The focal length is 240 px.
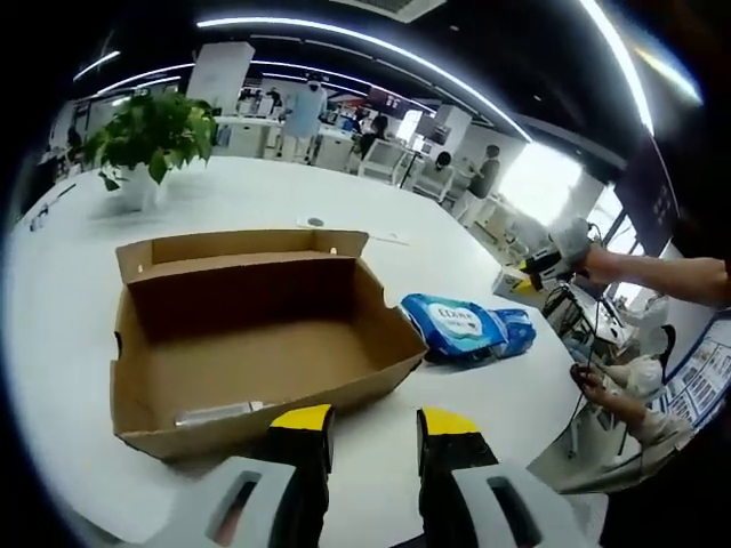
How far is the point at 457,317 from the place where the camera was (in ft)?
1.24

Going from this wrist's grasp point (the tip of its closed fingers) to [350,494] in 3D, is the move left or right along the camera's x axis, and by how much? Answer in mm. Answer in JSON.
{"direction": "left", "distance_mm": 22}

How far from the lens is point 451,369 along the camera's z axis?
0.35m

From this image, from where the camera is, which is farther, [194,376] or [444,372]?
[444,372]

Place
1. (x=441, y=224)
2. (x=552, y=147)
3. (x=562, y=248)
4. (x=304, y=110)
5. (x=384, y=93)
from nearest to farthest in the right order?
1. (x=562, y=248)
2. (x=441, y=224)
3. (x=304, y=110)
4. (x=384, y=93)
5. (x=552, y=147)

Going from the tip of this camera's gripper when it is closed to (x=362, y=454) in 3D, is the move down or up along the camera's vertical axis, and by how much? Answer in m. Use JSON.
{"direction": "down", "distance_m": 0.113}

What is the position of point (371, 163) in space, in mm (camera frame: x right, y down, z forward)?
(-47, -1490, 2394)

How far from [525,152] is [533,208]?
1291mm

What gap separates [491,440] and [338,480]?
21.9 cm

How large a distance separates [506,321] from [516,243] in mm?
2853

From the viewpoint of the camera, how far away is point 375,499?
0.18 metres

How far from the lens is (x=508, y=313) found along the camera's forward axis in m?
0.44

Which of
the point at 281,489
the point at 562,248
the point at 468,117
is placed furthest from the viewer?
the point at 468,117

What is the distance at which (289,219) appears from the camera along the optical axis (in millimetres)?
508

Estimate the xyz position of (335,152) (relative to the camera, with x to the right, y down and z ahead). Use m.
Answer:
(-0.502, -1.784, 2.549)

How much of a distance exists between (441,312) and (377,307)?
137 mm

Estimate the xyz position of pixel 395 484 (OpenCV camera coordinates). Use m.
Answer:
(0.021, 0.195, 0.195)

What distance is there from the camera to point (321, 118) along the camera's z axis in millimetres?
2077

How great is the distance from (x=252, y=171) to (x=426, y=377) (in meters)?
0.83

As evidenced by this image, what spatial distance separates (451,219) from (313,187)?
0.64m

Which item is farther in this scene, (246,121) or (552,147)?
(552,147)

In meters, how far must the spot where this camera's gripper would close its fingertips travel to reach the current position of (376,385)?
0.10

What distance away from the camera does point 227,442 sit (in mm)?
154

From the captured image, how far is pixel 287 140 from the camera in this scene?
2148 millimetres

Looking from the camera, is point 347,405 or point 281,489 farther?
point 347,405

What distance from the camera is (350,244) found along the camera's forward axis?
0.34 metres

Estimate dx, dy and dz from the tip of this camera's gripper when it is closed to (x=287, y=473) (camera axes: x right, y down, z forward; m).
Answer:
(-0.023, 0.000, -0.072)
